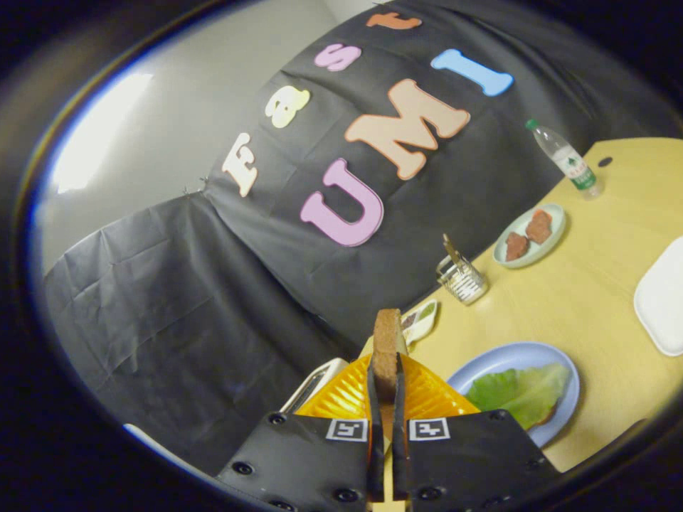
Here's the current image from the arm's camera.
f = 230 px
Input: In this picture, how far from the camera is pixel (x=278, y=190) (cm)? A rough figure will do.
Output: 106 cm
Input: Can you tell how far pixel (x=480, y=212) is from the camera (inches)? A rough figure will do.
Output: 27 in
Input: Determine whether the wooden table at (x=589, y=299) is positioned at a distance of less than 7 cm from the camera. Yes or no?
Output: no
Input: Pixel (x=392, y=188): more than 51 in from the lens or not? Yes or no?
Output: no
